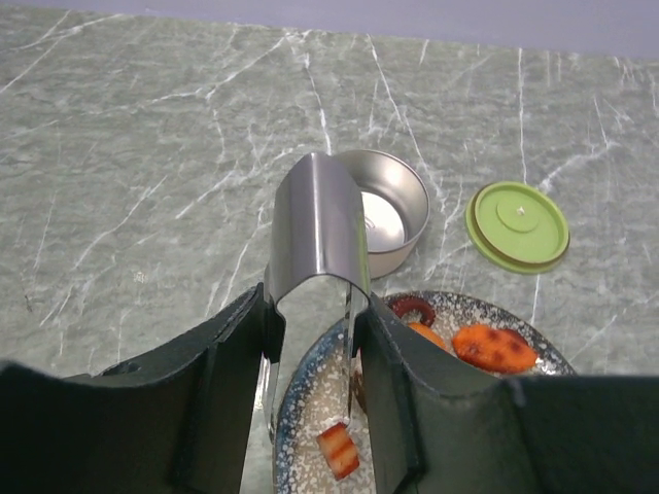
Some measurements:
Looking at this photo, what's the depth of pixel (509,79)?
57.8 cm
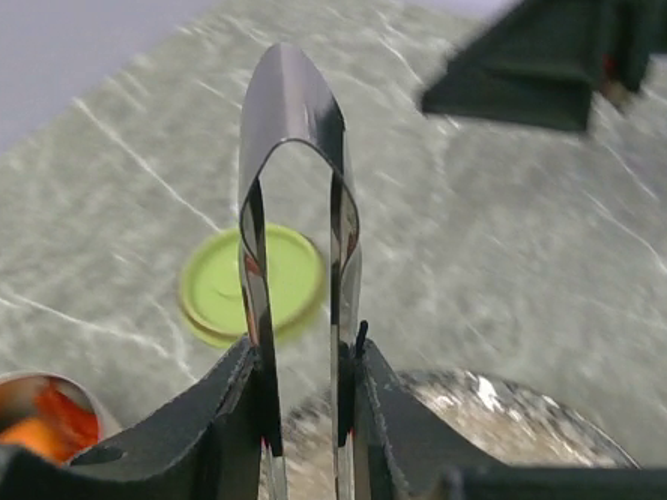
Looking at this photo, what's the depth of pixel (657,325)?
39.6 cm
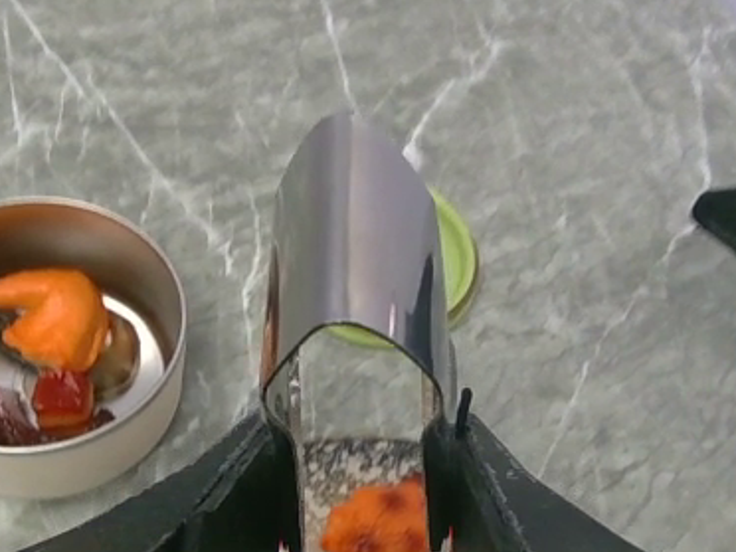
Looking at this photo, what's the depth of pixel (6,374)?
35.0 cm
